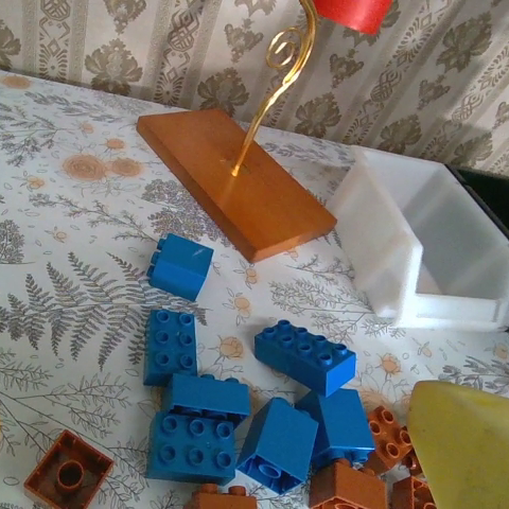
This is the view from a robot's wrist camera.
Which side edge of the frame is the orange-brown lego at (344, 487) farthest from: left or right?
left
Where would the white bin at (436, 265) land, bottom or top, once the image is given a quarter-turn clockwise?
bottom
